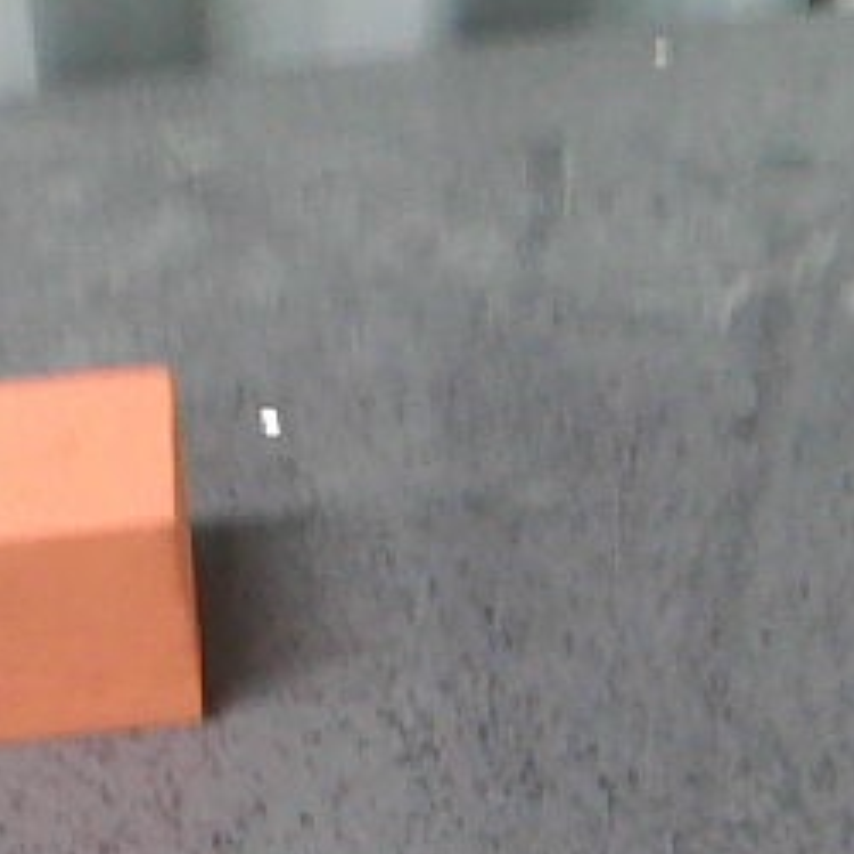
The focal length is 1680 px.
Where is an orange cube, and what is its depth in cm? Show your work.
Location: (49, 483)
Edges: (31, 380), (65, 734)
Apparent size = √((65 − 31)² + (734 − 380)²) = 356 px
Physical size ≈ 8.2 cm
Distance = focal length × physical size ÷ apparent size = 1680 × 8.2 ÷ 356 = 38.7 cm
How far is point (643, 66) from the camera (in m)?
0.62
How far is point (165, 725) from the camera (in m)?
0.39
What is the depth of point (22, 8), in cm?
64.4
